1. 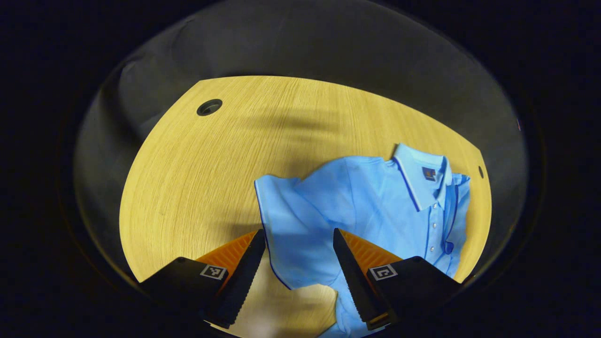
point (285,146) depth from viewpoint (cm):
19
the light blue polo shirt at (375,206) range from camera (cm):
17
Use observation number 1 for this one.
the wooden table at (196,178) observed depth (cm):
16
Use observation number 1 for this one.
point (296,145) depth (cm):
19
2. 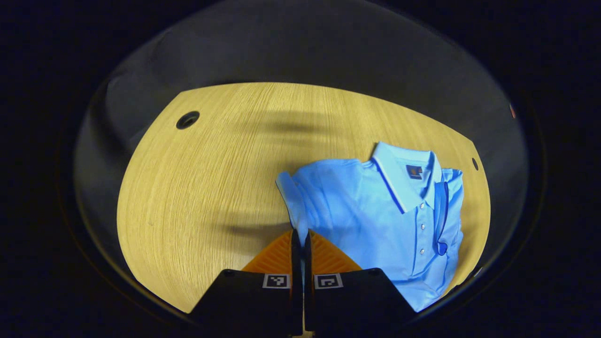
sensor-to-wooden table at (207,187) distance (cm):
16
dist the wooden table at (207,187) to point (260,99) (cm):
19
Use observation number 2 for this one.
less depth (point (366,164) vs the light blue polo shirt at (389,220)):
light blue polo shirt at (389,220)
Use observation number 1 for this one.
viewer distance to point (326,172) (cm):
18
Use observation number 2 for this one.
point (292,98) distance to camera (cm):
25
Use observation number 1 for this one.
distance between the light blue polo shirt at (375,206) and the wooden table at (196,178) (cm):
23
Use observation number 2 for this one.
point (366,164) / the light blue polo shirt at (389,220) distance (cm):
9
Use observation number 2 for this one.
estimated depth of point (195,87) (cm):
26
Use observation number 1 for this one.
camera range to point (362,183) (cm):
18
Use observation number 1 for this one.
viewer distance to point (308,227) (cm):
15
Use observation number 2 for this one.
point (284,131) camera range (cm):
21
